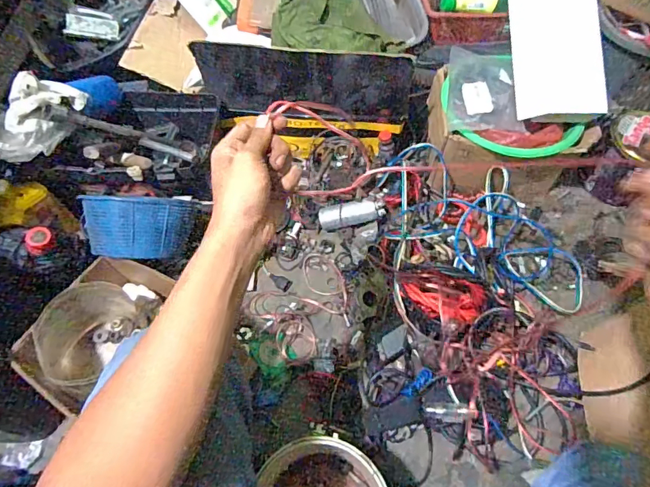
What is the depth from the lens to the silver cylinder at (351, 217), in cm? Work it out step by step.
Edge pixels: (317, 221), (384, 207)
Actual span across the line of sight ~ 14.6 cm
Span in the image = sqrt((384 - 317)**2 + (221 - 207)**2) = 68 px
Focal length ~ 440 px
Distance = focal length * actual span / span in the image = 440 * 14.6 / 68 = 94.5 cm
